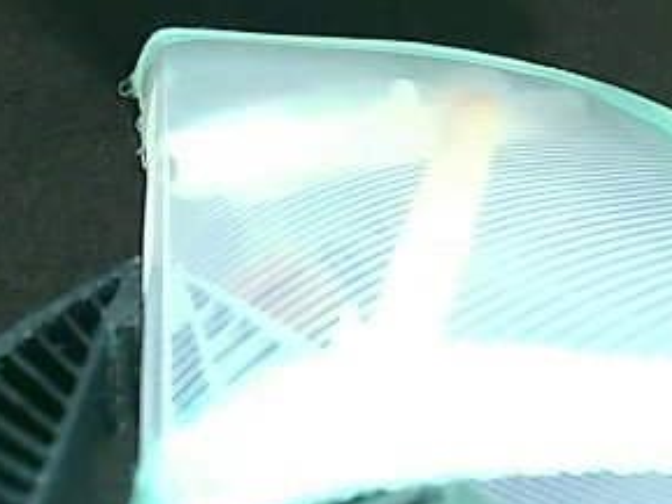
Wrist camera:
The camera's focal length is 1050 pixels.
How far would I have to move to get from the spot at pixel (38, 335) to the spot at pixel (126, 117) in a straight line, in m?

0.081

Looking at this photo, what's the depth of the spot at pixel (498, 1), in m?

0.201

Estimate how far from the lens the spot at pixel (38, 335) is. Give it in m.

0.123

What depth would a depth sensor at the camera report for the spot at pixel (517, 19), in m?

0.203

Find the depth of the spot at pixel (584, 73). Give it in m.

0.209

